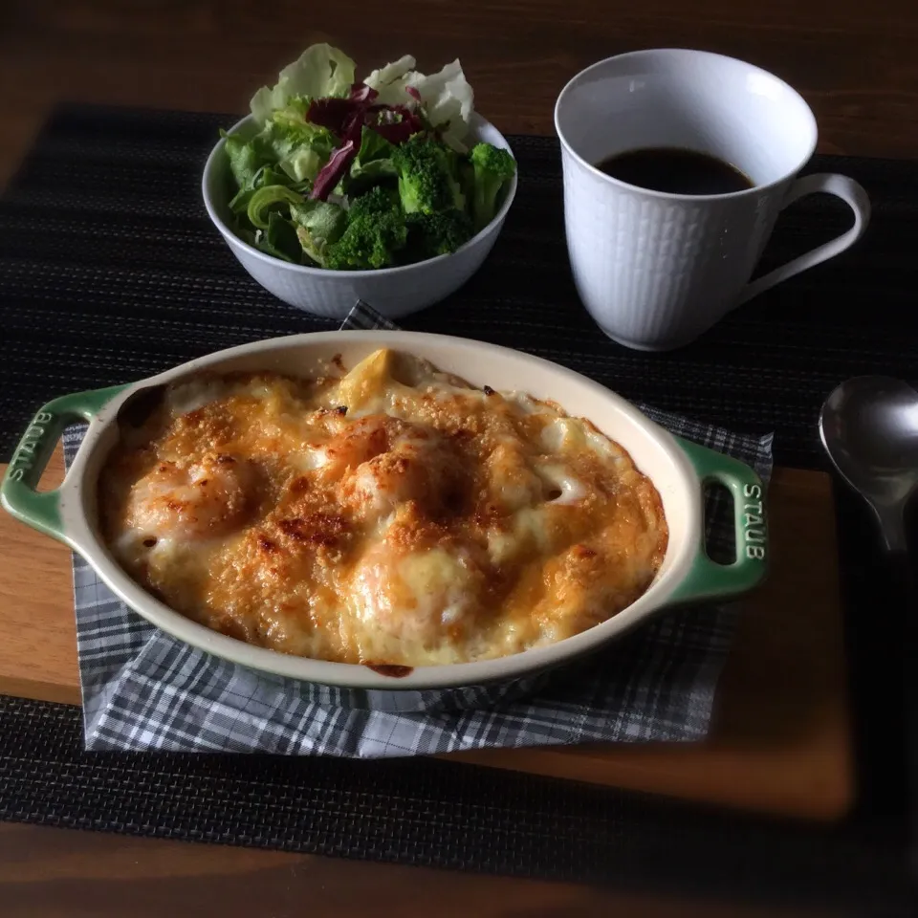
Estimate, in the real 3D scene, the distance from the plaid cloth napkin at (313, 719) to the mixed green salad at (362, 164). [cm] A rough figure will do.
Close to 21cm.

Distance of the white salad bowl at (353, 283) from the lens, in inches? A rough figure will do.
Looks like 20in.

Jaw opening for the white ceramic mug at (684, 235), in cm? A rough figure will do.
I'd say 11cm.

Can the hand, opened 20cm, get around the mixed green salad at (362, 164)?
yes

